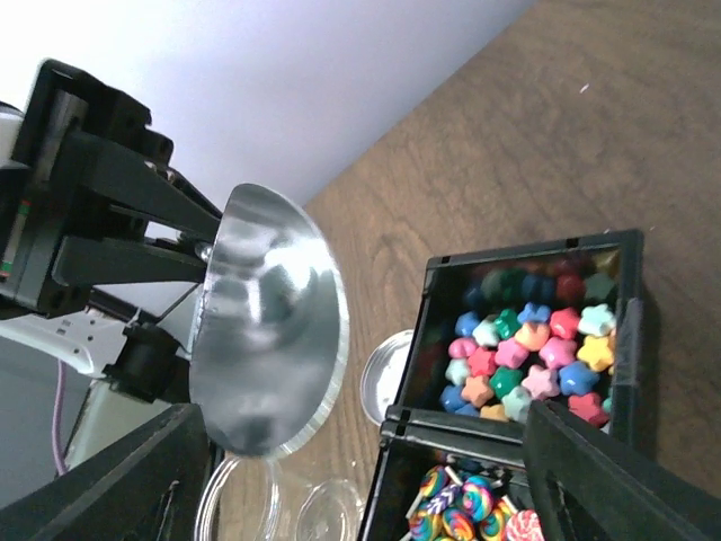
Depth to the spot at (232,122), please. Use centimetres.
68.1 centimetres
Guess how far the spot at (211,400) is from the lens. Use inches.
5.6 inches
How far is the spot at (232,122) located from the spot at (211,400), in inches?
24.4 inches
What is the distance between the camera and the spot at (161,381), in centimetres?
54.7 centimetres
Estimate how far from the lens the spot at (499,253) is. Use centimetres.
28.5 centimetres
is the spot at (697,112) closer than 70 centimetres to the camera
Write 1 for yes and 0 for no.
1
